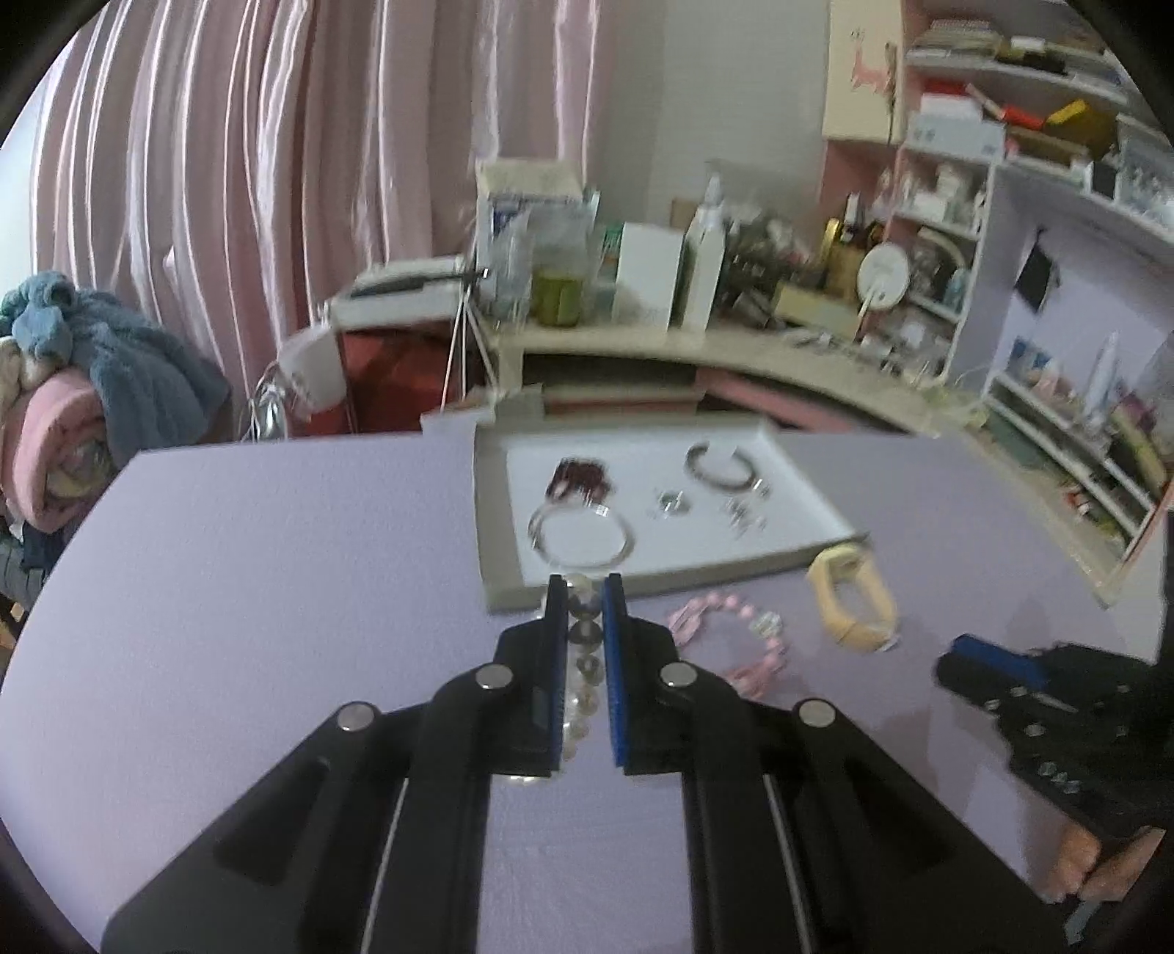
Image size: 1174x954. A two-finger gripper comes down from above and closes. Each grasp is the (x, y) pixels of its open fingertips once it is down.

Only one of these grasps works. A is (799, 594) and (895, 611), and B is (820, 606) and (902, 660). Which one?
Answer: A

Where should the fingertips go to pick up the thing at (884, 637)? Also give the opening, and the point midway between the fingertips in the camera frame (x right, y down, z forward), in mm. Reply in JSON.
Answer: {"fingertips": [[820, 638], [899, 629]], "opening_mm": 75, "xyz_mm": [190, 106, 254]}

